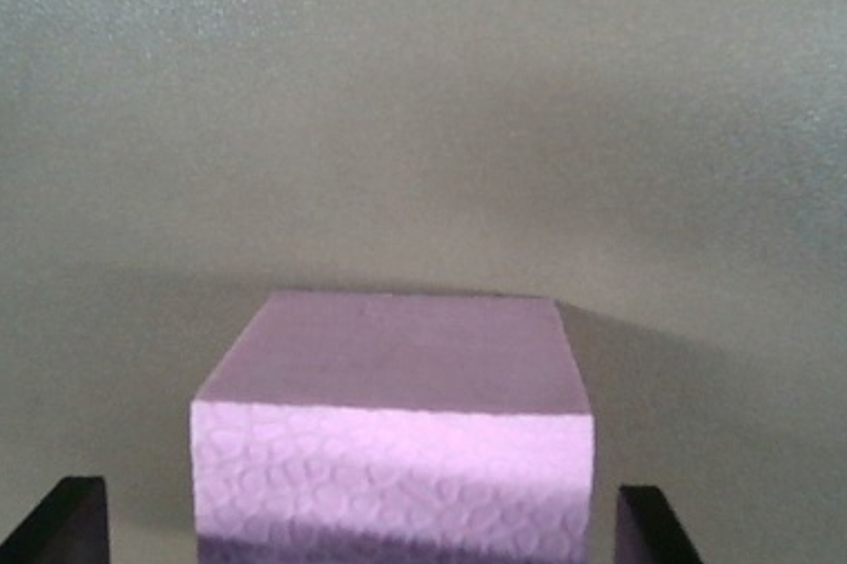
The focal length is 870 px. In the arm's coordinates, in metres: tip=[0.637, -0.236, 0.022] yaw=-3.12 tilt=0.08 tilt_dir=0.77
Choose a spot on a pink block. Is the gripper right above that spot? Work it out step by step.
Pink block: pixel (388, 516)
Where the gripper would land: (362, 528)
Gap right in the image: about 0.009 m
Gap up in the image: about 0.022 m
Image right, in the arm's axes = (cos(yaw), sin(yaw)) = (cos(-3.12), sin(-3.12)) = (-1.000, -0.022)
Image up, in the arm's axes = (-sin(yaw), cos(yaw)) = (0.022, -1.000)
Move = gap right * image right + gap up * image up = 0.009 * (-1.000, -0.022) + 0.022 * (0.022, -1.000) = (-0.009, -0.022) m
Goal = tip + move = (0.637, -0.236) + (-0.009, -0.022) = (0.628, -0.258) m
Distance to move = sqrt((-0.009)^2 + (-0.022)^2) = 0.024 m
Lined up (within 0.02 m)? 0.024 >= 0.02, so no
